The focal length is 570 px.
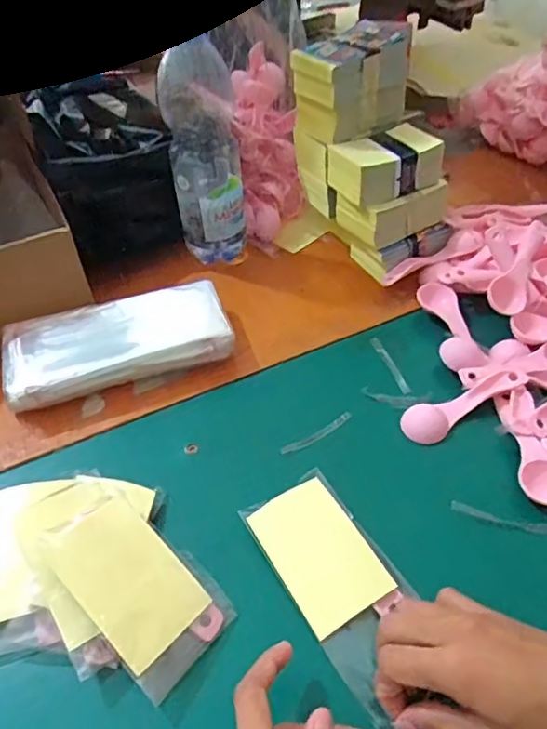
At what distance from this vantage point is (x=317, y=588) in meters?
0.367

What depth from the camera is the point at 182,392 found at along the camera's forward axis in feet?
1.611

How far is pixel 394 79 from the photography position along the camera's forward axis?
54.9 cm

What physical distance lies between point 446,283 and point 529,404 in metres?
0.147

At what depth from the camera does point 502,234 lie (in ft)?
1.786

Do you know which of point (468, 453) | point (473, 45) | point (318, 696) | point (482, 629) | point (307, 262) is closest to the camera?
point (482, 629)

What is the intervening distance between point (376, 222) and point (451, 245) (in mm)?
91

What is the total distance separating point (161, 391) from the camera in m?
0.492

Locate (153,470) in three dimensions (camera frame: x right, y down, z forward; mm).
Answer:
(-91, 81, 435)

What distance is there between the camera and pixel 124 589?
34.3 cm

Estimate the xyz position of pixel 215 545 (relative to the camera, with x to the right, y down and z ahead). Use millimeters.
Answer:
(-40, 124, 391)

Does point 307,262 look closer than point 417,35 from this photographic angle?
Yes

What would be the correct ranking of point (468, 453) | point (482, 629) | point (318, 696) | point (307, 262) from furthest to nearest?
point (307, 262)
point (468, 453)
point (318, 696)
point (482, 629)

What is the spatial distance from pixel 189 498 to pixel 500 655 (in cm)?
22.8

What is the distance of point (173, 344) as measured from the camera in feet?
1.593

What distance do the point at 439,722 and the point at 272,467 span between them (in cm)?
20.1

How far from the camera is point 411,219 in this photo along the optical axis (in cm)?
56.3

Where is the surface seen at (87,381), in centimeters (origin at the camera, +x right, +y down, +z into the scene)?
(-15.1, 1.4, 46.5)

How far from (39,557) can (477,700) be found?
252 millimetres

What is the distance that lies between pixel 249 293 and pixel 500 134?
16.78 inches

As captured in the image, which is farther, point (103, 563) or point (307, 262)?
point (307, 262)

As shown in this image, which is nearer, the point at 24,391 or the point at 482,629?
the point at 482,629

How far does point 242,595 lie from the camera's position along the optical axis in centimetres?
37.1
